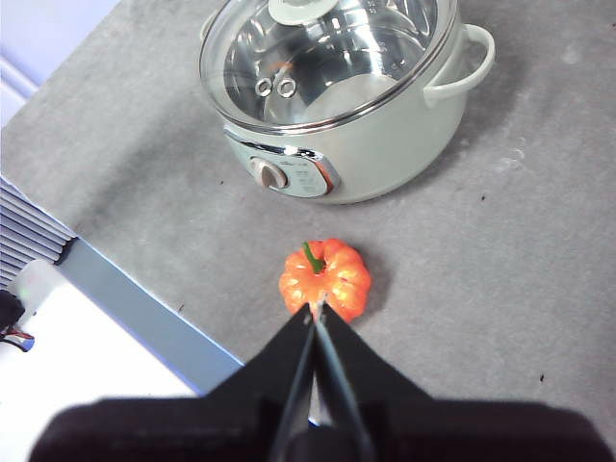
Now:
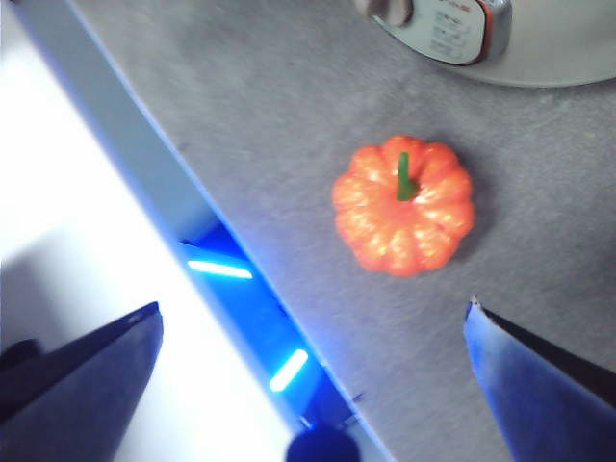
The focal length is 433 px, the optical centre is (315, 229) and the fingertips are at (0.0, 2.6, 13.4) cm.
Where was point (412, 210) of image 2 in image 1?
[325, 276]
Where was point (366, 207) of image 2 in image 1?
[298, 284]
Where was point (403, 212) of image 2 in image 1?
[320, 279]
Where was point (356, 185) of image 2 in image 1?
[289, 274]
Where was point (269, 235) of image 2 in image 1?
[251, 342]
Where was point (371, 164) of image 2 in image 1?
[293, 260]
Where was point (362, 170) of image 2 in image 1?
[289, 265]
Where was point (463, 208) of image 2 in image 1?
[354, 265]
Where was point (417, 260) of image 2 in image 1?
[338, 305]
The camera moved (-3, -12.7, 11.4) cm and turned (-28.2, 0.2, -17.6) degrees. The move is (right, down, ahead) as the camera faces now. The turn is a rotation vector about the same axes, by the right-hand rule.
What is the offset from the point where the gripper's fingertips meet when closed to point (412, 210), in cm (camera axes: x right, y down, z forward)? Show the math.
Match in image 1: (325, 276)
Lens distortion: small
Without the rotation = (325, 276) rotated by (28.2, -0.2, 17.6) degrees = (343, 58)
Shift in y = 58 - 210 = -152 px
Pixels from centre = 58 - 229 = -171 px
Depth = (focal length × move down - pixels from centre × move ahead) / shift = (433 × (-12.7) - (-171) × 11.4) / (-152) = (-5499.1 - (-1949.4)) / (-152) = -3549.7 / (-152) = 23.4 cm
Right of the camera = (x - centre x) × depth / focal length = (412 - 315) × 23.4 / 433 = 5.2 cm
Down from the camera = (y - centre y) × depth / focal length = (210 - 229) × 23.4 / 433 = -1.0 cm
From the fingertips = (right, down, depth) - fingertips = (5.2, -1.0, 23.4) - (0.0, 2.6, 13.4) = (5.2, -3.6, 10.0) cm
If I closed now, would that point be between the fingertips? no
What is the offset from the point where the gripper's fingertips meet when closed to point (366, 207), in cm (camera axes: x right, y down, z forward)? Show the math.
Match in image 1: (298, 284)
Lens distortion: small
Without the rotation = (298, 284) rotated by (28.2, -0.2, 17.6) degrees = (313, 58)
Shift in y = 58 - 207 = -149 px
Pixels from centre = 58 - 229 = -171 px
Depth = (focal length × move down - pixels from centre × move ahead) / shift = (433 × (-12.7) - (-171) × 11.4) / (-149) = (-5499.1 - (-1949.4)) / (-149) = -3549.7 / (-149) = 23.8 cm
Right of the camera = (x - centre x) × depth / focal length = (366 - 315) × 23.8 / 433 = 2.8 cm
Down from the camera = (y - centre y) × depth / focal length = (207 - 229) × 23.8 / 433 = -1.2 cm
From the fingertips = (right, down, depth) - fingertips = (2.8, -1.2, 23.8) - (0.0, 2.6, 13.4) = (2.8, -3.8, 10.4) cm
If I closed now, would that point be between the fingertips? no
